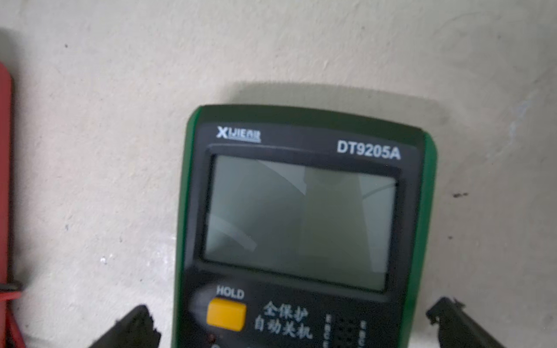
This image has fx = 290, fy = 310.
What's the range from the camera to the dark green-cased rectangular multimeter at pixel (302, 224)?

about 3.9 inches

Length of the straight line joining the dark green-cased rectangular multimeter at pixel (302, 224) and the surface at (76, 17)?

about 5.3 inches

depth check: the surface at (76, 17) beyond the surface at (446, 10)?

yes

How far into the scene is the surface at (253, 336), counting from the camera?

about 4.1 inches

